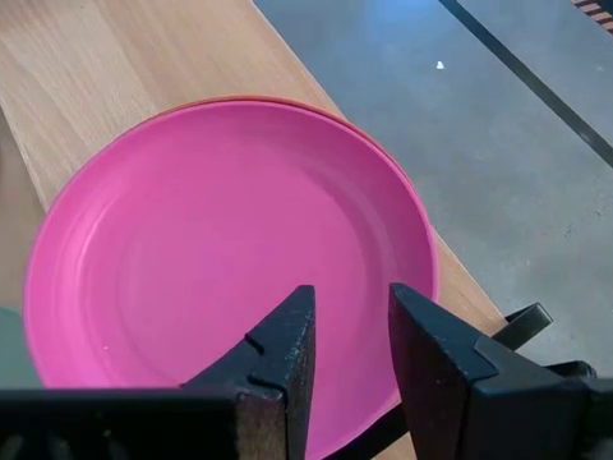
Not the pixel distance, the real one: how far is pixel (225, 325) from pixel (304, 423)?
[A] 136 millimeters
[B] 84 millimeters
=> A
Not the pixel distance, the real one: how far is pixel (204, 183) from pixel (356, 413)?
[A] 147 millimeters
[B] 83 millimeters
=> A
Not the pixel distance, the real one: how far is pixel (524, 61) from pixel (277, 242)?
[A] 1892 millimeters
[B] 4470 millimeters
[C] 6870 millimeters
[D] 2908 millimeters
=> A
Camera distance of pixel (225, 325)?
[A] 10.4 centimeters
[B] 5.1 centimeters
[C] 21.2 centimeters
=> C
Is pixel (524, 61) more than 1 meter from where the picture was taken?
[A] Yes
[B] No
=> A
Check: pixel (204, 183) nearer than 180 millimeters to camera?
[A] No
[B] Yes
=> A
